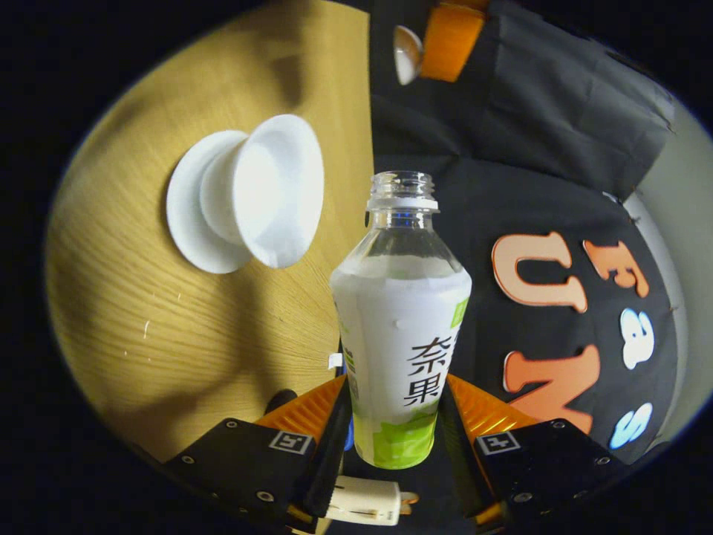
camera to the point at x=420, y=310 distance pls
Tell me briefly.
Somewhere near 0.074 meters.
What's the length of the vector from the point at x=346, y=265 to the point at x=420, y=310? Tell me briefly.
Around 0.034 meters.
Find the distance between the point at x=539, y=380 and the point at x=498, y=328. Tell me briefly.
Roughly 0.194 meters.
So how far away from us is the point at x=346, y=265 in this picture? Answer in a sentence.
The point at x=346, y=265 sits about 0.090 meters away.
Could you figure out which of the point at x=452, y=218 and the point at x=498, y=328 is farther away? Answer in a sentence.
The point at x=452, y=218 is further away.
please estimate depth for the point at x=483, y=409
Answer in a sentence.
It's 0.081 meters away.
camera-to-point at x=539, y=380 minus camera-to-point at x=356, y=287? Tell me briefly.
Around 0.295 meters deeper.
